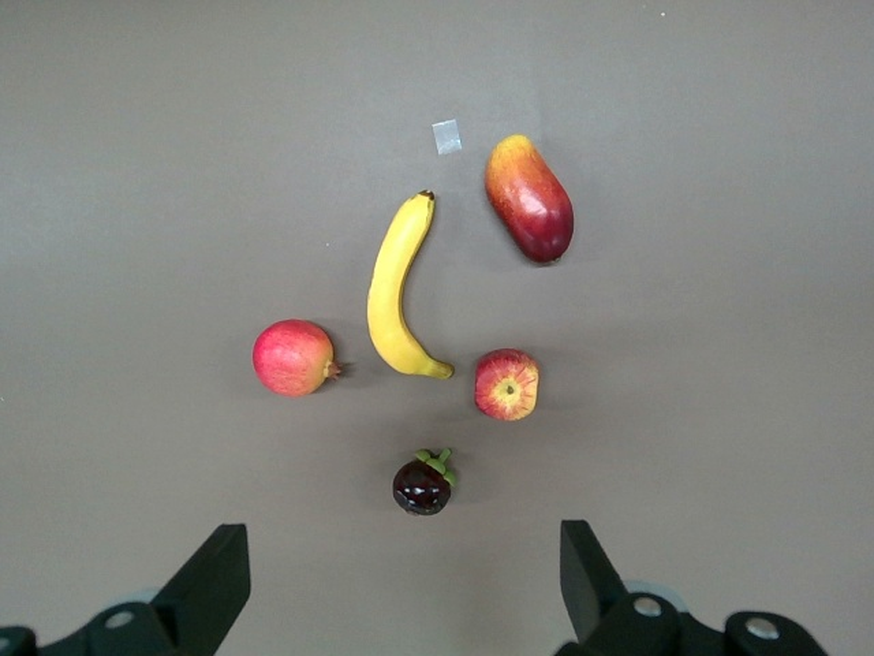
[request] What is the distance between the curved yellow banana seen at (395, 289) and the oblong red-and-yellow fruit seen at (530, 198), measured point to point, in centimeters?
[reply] 15 centimeters
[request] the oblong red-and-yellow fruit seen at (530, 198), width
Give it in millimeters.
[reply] 62 millimeters
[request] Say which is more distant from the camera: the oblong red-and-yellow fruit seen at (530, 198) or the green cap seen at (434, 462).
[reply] the green cap
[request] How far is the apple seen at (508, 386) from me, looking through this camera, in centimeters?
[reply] 50 centimeters
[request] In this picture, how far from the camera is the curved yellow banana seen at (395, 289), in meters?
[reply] 0.52 meters
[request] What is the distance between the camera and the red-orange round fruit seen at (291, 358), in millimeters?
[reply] 506 millimeters
